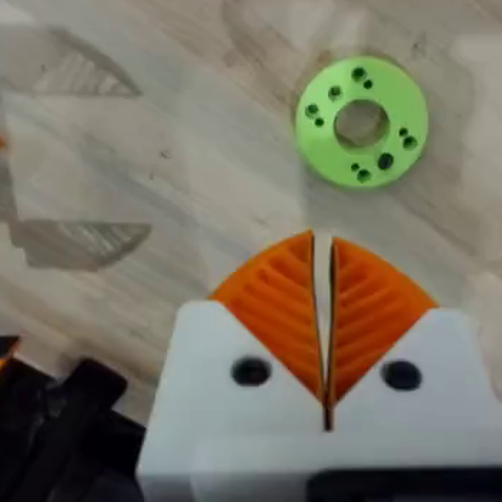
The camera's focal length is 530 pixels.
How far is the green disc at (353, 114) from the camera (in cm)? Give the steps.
True span ≈ 8.7 cm
Opposite edges: (315, 76), (408, 169)
Span in pixels = √((408 - 315)² + (169 - 76)²) = 132 px
Distance from the camera = focal length · true span / span in pixels = 530 · 8.7 / 132 = 34.9 cm
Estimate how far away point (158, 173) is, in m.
0.39
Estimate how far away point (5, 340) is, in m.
0.25
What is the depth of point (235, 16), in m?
0.34
